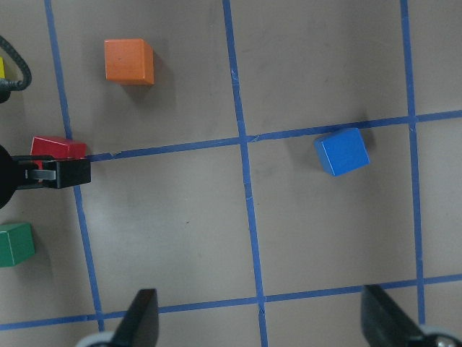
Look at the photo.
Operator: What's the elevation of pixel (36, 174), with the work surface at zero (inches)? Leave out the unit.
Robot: 5.9
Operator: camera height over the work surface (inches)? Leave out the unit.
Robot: 18.8
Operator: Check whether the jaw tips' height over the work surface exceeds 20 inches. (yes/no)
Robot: no
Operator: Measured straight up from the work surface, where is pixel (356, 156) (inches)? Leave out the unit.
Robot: 2.0
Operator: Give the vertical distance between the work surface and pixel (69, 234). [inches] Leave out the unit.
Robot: 0.0
